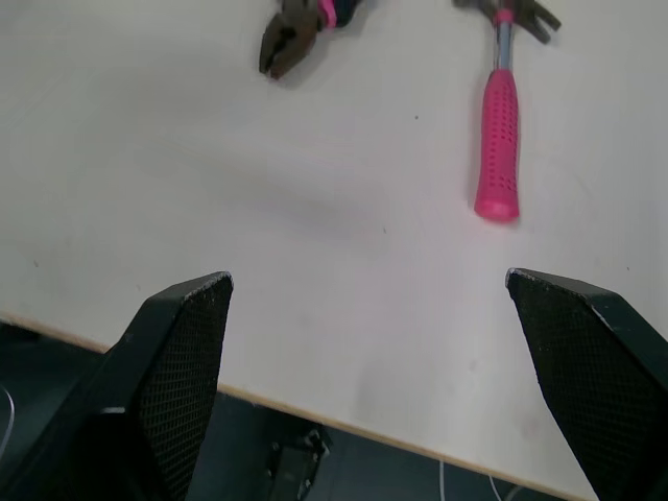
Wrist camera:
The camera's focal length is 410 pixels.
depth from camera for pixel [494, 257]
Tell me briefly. Pixel [494, 257] is at a depth of 21.7 cm.
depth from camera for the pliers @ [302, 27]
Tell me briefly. The pliers @ [302, 27] is at a depth of 23.1 cm.
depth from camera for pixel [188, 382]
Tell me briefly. Pixel [188, 382] is at a depth of 7.2 cm.
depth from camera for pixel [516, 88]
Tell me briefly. Pixel [516, 88] is at a depth of 25.6 cm.
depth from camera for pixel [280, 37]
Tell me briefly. Pixel [280, 37] is at a depth of 22.6 cm.
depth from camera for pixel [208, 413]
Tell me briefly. Pixel [208, 413] is at a depth of 8.3 cm.
